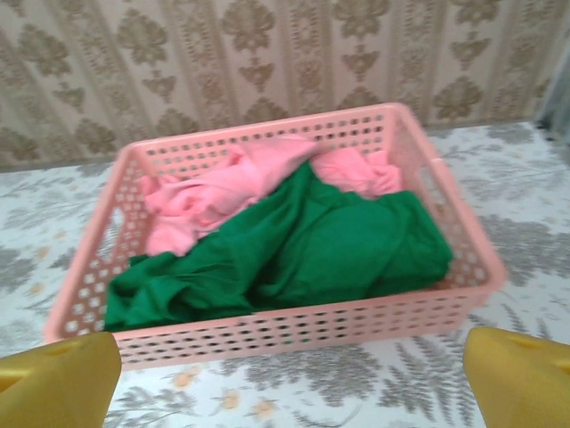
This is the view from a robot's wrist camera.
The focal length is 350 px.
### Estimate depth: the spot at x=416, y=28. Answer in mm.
About 437 millimetres.

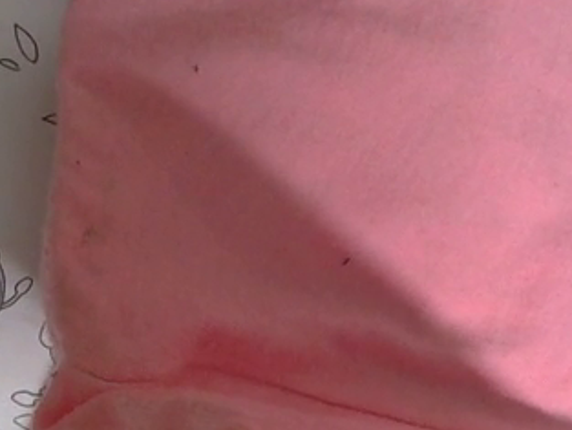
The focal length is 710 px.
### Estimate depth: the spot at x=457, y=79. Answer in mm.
About 155 millimetres.

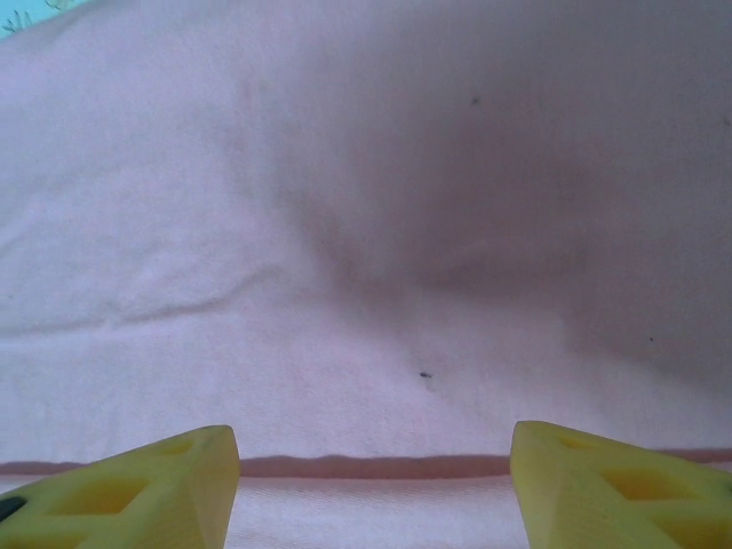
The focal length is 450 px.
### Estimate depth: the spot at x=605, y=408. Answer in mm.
About 116 millimetres.

